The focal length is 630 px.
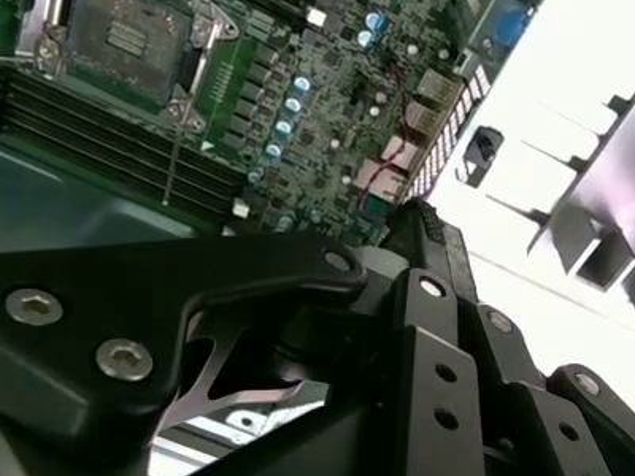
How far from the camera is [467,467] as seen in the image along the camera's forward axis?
0.247 ft

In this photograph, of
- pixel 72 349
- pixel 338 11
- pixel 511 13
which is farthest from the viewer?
pixel 338 11

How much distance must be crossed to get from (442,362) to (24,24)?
0.318 meters

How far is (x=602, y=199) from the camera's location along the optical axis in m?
0.365

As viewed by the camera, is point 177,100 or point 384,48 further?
point 177,100

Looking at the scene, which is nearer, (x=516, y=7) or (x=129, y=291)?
(x=129, y=291)

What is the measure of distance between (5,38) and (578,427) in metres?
0.360

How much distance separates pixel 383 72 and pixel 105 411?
28.9 centimetres

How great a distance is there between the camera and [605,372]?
0.430m

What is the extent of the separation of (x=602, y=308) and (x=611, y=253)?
6.7 cm

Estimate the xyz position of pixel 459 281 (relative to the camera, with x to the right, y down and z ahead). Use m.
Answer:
(0.031, 0.010, 0.136)

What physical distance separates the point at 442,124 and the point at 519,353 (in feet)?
0.685

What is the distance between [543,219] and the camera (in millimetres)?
383

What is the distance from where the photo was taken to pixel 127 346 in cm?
7.9

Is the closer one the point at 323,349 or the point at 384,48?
the point at 323,349

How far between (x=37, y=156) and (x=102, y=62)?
0.074 metres

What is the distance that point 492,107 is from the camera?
18.7 centimetres

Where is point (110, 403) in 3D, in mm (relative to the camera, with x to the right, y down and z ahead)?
(-23, 19, 71)

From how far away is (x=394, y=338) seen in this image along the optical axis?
10.2 centimetres

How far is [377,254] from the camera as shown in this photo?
0.137 m

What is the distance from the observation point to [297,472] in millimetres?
74

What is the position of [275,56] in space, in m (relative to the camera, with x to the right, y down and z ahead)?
(-0.021, -0.094, 0.337)

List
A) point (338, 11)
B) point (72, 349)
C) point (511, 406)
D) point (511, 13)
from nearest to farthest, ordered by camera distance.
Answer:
1. point (72, 349)
2. point (511, 406)
3. point (511, 13)
4. point (338, 11)
